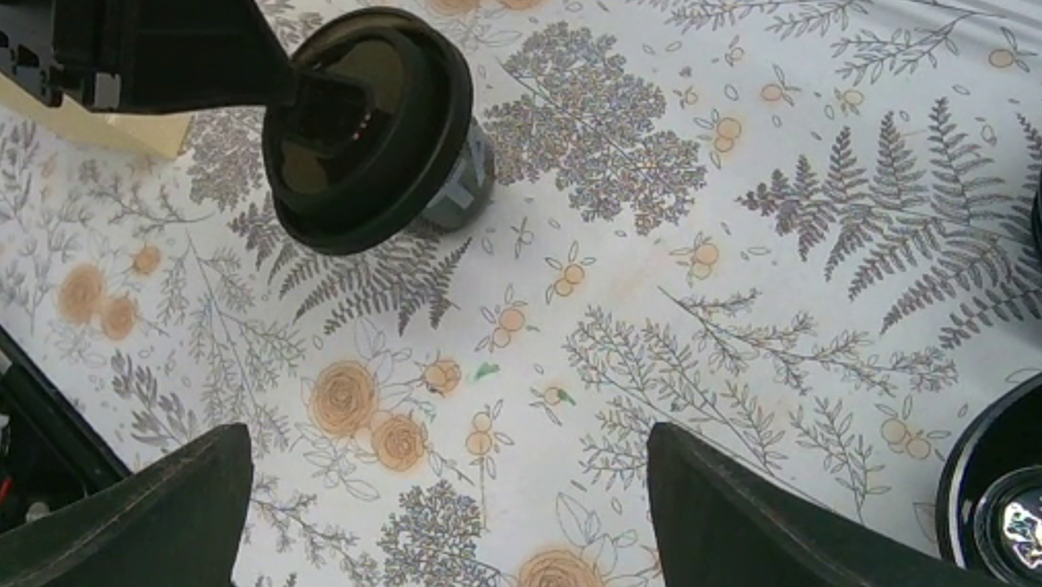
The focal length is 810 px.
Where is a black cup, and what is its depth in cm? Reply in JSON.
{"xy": [1022, 491], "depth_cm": 27.8}
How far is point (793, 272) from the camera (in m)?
0.34
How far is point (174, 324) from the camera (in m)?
0.48
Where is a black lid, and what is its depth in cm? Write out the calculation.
Position in the image: (363, 151)
Edge pixels: (309, 244), (417, 20)
Size in pixels = sqrt((417 - 309)**2 + (244 - 20)**2) = 249 px
Physical size ~ 8.7 cm
Depth = focal length * physical size / size in pixels = 810 * 8.7 / 249 = 28.3 cm
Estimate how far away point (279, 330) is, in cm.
44.9
